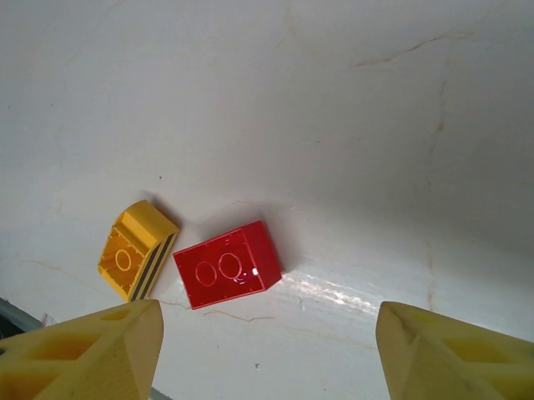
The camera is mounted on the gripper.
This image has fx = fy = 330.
Turning the photo 90 degrees so its right edge becomes the bottom, would the yellow brick at [136, 248] be below or above the gripper?

above

Would shifting the yellow brick at [136, 248] a little to the right in the picture bring it closer to the red brick at [227, 265] there?

yes

